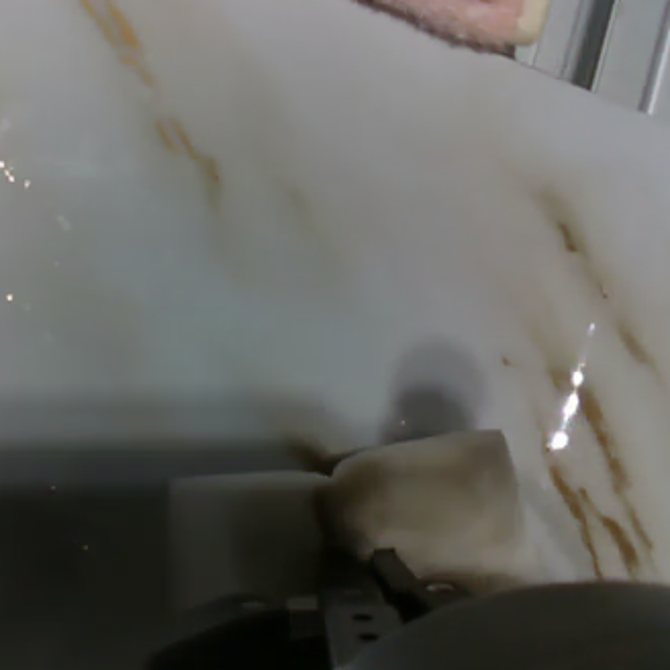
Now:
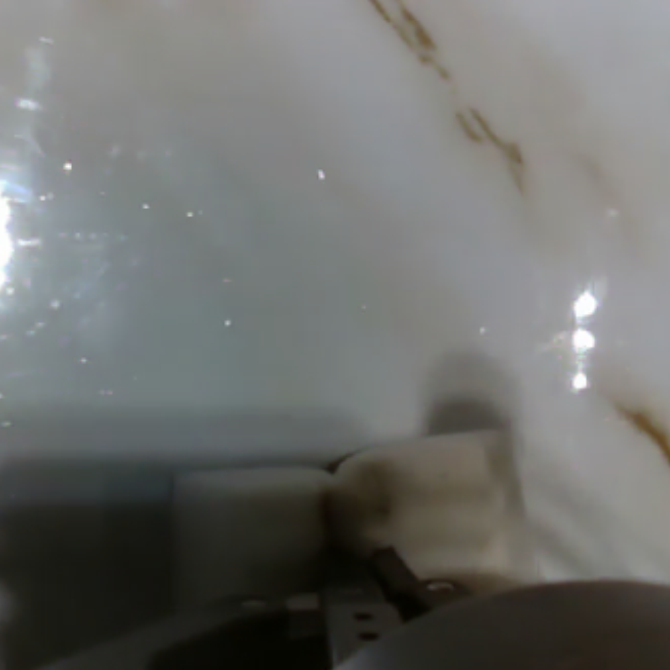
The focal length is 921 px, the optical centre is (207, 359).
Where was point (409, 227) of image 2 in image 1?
[86, 229]
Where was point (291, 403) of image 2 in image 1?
out of view
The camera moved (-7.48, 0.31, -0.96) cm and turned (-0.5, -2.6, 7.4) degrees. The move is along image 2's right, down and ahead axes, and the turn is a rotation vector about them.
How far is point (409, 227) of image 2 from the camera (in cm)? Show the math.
Same point in image 1: (86, 229)
Lens distortion: small
With the camera's turn undone = (86, 229) rotated by (0.5, 2.6, -7.4) degrees = (112, 235)
Disparity in x = 112 - 409 = -297 px
Pixels from centre = 112 - 207 = -95 px
Depth = (focal length × move right - pixels from centre × move ahead) / disparity = (921 × (-7.48) - (-95) × (-0.96)) / (-297) = (-6889.08 - 91.2) / (-297) = -6980.28 / (-297) = 23.5 cm
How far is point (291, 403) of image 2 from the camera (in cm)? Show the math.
Same point in image 1: out of view, so can't triangulate
Estimated depth ≈ 23.0 cm
